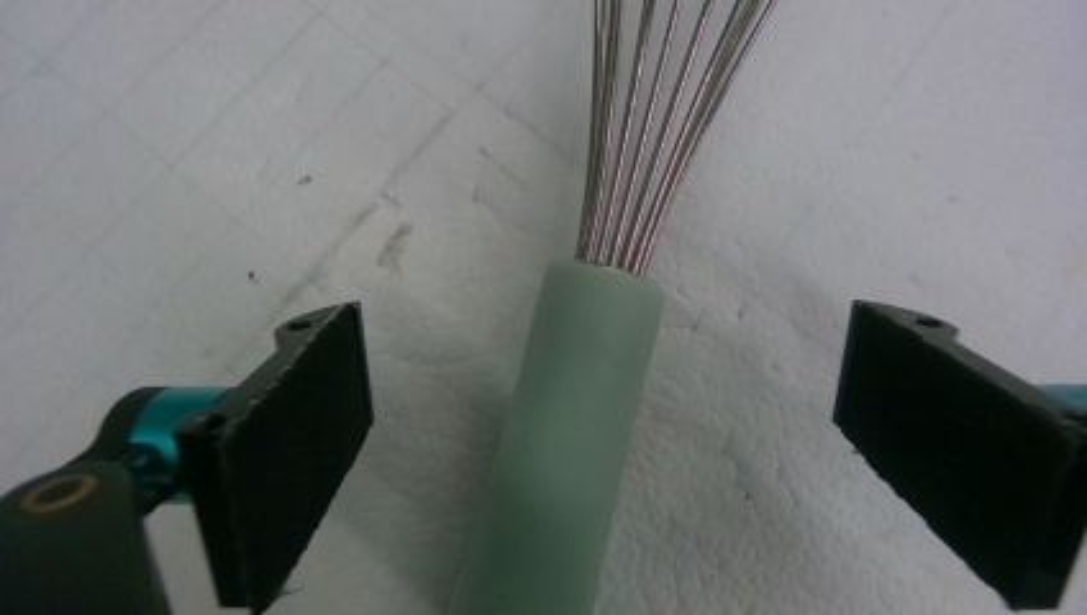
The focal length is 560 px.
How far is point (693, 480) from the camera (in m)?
0.112
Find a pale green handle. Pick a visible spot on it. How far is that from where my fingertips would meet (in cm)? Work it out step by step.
Where the fingertips would meet: pixel (587, 339), depth ≈ 11.2 cm
Pale green handle: pixel (529, 572), depth ≈ 9.3 cm
Forward = object depth - fingertip depth = 9.3 - 11.2 = -1.9 cm
Right of the fingertips ≈ -1.1 cm
Down from the fingertips ≈ 3.8 cm
Distance = √(forward² + right² + down²) = √((-1.9)² + (-1.1)² + 3.8²) = 4.4 cm
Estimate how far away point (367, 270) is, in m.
0.117
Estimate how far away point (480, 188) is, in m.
0.120
